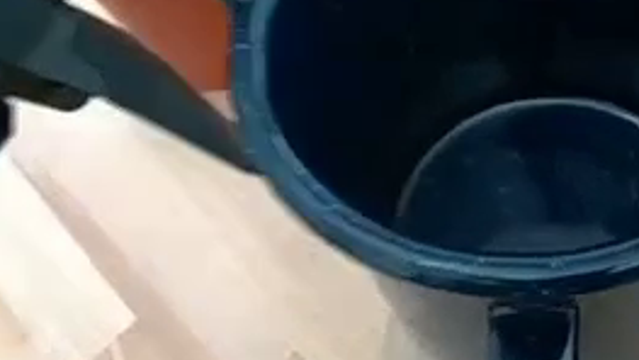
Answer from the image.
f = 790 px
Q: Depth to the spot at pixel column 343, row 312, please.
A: 36.5 centimetres
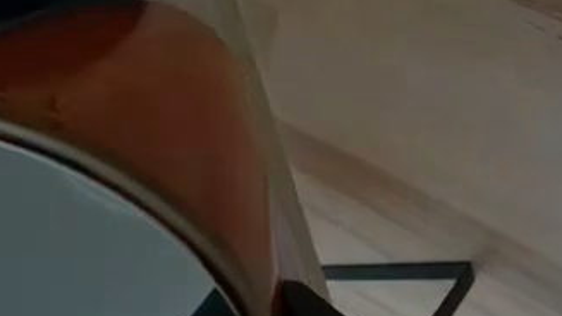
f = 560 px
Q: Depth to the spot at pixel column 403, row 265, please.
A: 35.1 centimetres
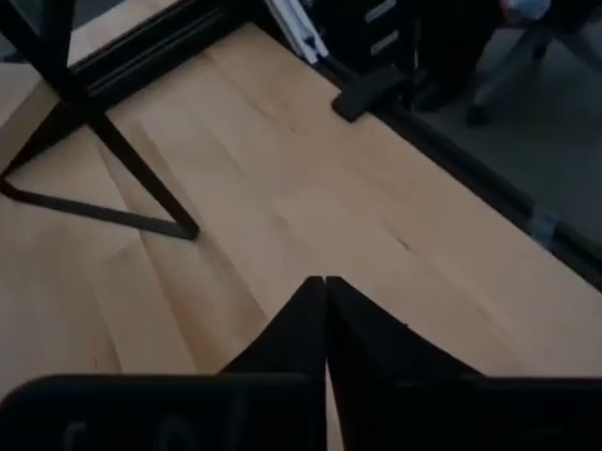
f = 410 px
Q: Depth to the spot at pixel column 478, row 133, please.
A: 125.9 centimetres
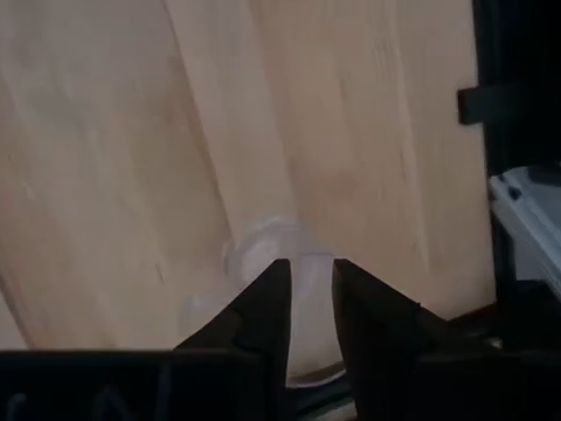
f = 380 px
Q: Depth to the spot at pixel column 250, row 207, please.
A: 24.2 centimetres
